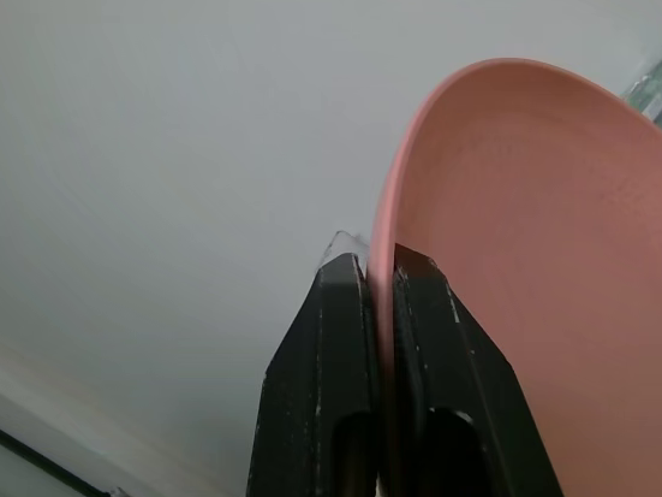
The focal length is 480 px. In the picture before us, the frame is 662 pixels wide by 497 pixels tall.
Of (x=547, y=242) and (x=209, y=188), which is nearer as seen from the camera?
(x=547, y=242)

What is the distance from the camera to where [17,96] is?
0.820 meters

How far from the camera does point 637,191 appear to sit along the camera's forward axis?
0.588 feet

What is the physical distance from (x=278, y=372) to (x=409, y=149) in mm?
53

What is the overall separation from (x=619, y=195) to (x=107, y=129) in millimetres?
814

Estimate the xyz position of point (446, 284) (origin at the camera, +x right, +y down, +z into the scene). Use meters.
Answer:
(0.018, 0.006, 0.075)

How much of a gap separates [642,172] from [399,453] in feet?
0.540

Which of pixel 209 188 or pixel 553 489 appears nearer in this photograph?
pixel 553 489

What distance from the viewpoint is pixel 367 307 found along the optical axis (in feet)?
0.247

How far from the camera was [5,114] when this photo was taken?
85.5 cm

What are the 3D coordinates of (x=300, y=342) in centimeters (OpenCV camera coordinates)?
(-0.4, 1.4, 6.9)

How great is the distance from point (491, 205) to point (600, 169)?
59 millimetres

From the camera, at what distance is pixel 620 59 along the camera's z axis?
0.488m

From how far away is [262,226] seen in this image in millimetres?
809

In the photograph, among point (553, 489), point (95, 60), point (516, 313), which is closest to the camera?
point (553, 489)

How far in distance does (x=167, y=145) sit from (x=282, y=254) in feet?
0.876

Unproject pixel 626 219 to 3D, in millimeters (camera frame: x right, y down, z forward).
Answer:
(112, -11, 179)

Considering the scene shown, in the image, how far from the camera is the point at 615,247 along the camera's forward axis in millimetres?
175

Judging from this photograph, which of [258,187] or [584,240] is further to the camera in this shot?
[258,187]

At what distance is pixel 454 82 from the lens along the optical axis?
12.1 cm

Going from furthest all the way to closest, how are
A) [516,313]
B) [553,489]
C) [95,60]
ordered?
[95,60] > [516,313] > [553,489]

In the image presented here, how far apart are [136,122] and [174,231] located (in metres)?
0.215

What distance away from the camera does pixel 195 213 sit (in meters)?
0.843
